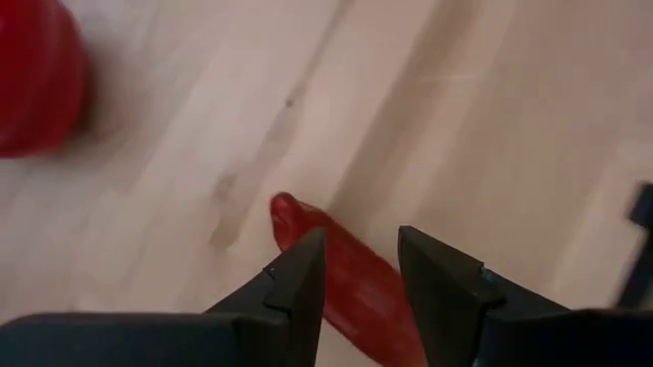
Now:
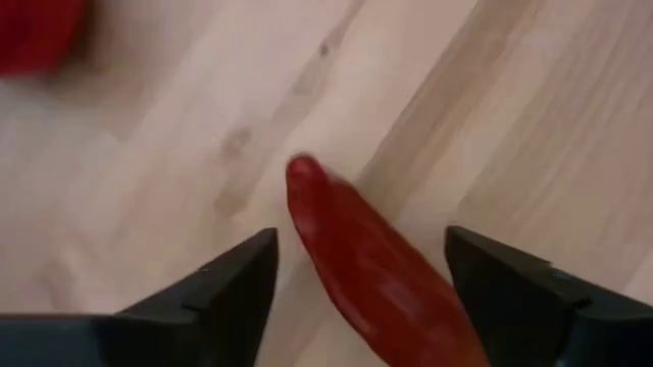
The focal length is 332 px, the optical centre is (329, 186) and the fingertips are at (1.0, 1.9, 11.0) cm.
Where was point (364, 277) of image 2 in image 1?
[342, 287]
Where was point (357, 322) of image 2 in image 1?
[341, 325]
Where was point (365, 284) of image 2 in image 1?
[343, 293]
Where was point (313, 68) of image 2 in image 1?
[282, 119]
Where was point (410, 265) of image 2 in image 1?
[379, 271]
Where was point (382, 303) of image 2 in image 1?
[358, 306]
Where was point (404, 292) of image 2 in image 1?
[375, 294]
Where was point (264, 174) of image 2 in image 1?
[250, 213]
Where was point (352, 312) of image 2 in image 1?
[336, 317]
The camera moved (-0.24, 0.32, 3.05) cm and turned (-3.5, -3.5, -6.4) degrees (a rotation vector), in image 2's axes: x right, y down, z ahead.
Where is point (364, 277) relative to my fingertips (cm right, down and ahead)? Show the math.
Same point in image 1: (342, 287)
Lens distortion: small
With the camera's turn undone = (342, 287) rotated by (3.5, 3.5, 6.4) degrees = (352, 267)
Parallax in x = 352 - 364 = -12 px
Pixels from centre = 352 - 329 = 23 px
Depth = (focal length * move right - pixels from centre * move ahead) / parallax = (332 * (-0.24) - 23 * 3.05) / (-12) = (-79.68 - 70.15) / (-12) = -149.83 / (-12) = 12.5 cm
Right of the camera = (x - centre x) * depth / focal length = (364 - 329) * 12.5 / 332 = 1.3 cm
Down from the camera = (y - centre y) * depth / focal length = (277 - 186) * 12.5 / 332 = 3.4 cm
Offset = (right, down, depth) - fingertips = (1.3, 3.4, 12.5) - (1.0, 1.9, 11.0) = (0.3, 1.5, 1.5) cm
Between the fingers? no
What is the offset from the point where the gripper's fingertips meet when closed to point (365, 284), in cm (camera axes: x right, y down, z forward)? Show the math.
Same point in image 1: (343, 293)
Lens distortion: small
With the camera's turn undone = (343, 293) rotated by (3.5, 3.5, 6.4) degrees = (352, 273)
Parallax in x = 352 - 365 = -13 px
Pixels from centre = 352 - 329 = 23 px
Depth = (focal length * move right - pixels from centre * move ahead) / parallax = (332 * (-0.24) - 23 * 3.05) / (-13) = (-79.68 - 70.15) / (-13) = -149.83 / (-13) = 11.5 cm
Right of the camera = (x - centre x) * depth / focal length = (365 - 329) * 11.5 / 332 = 1.2 cm
Down from the camera = (y - centre y) * depth / focal length = (284 - 186) * 11.5 / 332 = 3.4 cm
Offset = (right, down, depth) - fingertips = (1.2, 3.4, 11.5) - (1.0, 1.9, 11.0) = (0.2, 1.5, 0.5) cm
Between the fingers? maybe
